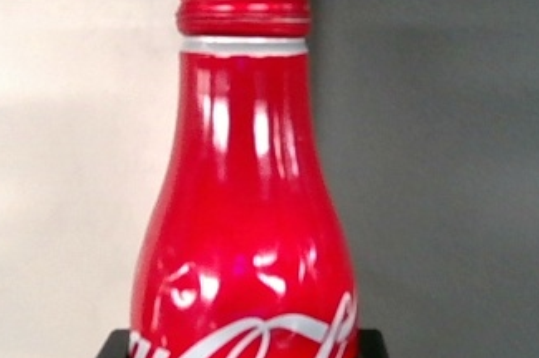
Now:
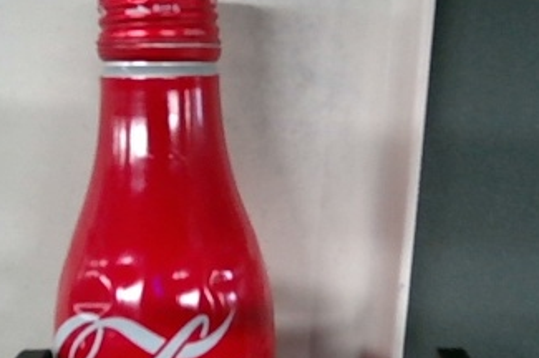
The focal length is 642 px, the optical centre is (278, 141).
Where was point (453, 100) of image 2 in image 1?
[328, 25]
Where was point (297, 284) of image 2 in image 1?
hidden
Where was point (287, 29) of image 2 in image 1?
out of view
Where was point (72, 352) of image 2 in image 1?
moved
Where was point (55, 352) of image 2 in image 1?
on the gripper
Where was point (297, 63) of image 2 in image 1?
hidden
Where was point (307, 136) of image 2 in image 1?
hidden
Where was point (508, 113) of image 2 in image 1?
[367, 32]
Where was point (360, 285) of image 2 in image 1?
hidden
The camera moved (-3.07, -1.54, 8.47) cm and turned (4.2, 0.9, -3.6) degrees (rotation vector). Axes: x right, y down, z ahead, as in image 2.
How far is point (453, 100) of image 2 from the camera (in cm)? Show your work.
Match in image 1: (328, 25)
Lens distortion: small
Corrected for the turn = (328, 25) rotated by (-4.2, -0.9, 3.6) degrees = (323, 76)
Parallax in x = 323 - 453 = -130 px
Pixels from centre = 323 - 278 = 45 px
Depth = (focal length * move right - pixels from centre * move ahead) / parallax = (642 * (-3.07) - 45 * 8.47) / (-130) = (-1970.94 - 381.15) / (-130) = -2352.09 / (-130) = 18.1 cm
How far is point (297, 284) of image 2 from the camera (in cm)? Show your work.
Match in image 1: hidden, so can't triangulate
Depth by eye: about 18.6 cm
